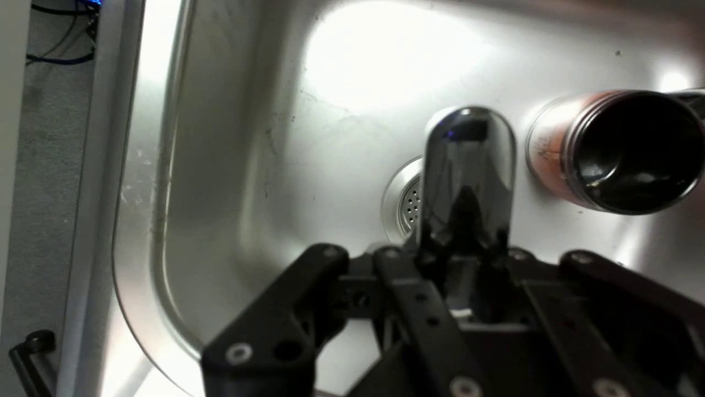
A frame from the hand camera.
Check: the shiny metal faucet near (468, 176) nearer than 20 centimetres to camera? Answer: Yes
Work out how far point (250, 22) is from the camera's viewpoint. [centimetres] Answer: About 34.3 centimetres from the camera.
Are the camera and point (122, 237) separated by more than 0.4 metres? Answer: No
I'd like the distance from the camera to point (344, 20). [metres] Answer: The depth is 0.378 metres.
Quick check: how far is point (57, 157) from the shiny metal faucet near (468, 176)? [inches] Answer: About 57.7 inches, straight-line.
